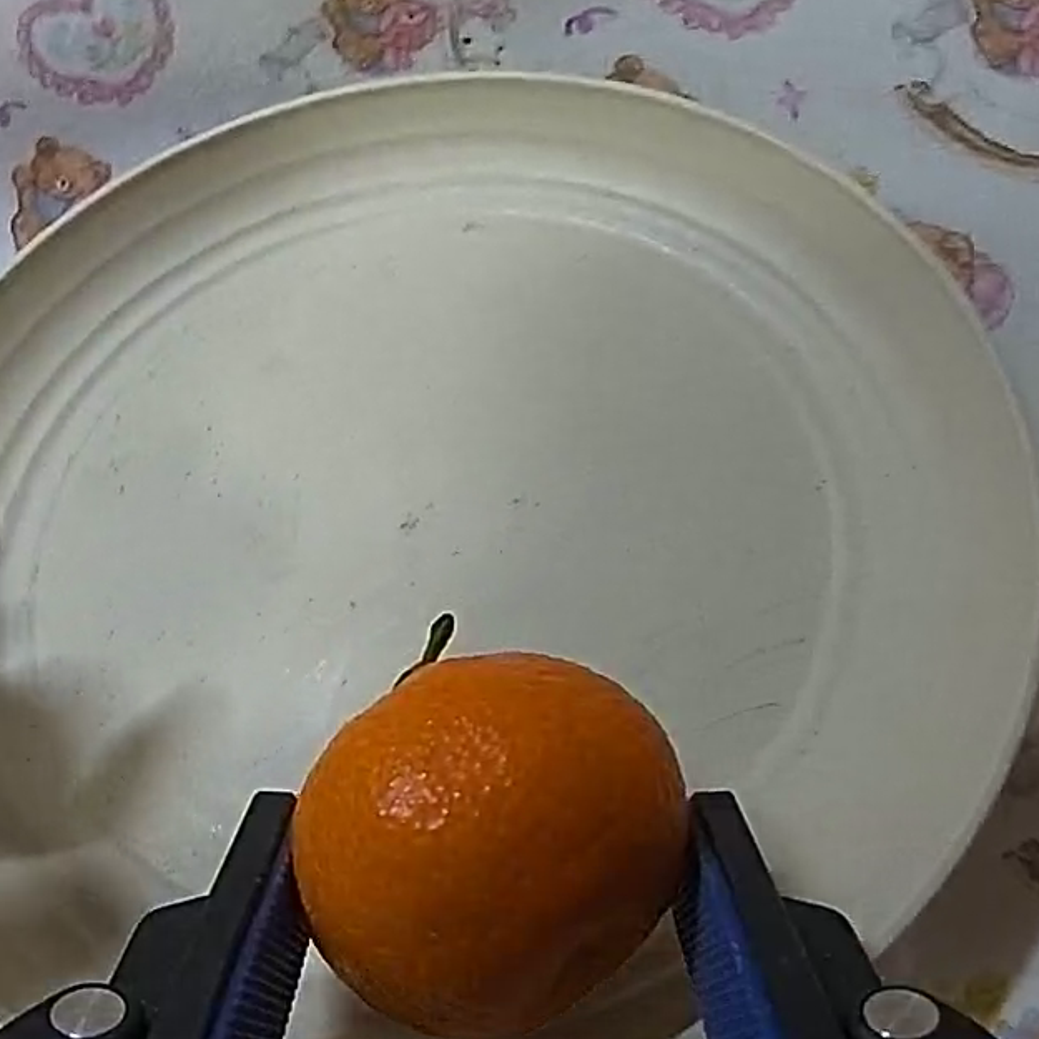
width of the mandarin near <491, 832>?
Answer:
4.3 cm.
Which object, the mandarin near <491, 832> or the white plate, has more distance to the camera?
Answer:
The white plate.
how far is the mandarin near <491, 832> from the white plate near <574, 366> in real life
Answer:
10.6 cm.
